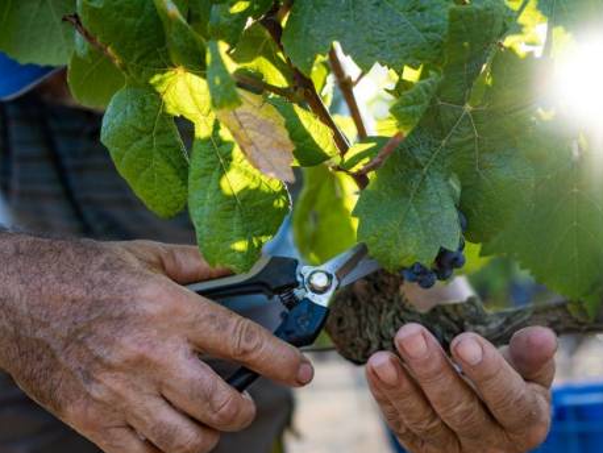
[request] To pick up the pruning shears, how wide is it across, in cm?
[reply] approx. 5.5 centimeters
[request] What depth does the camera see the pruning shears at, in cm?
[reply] approx. 86.9 centimeters
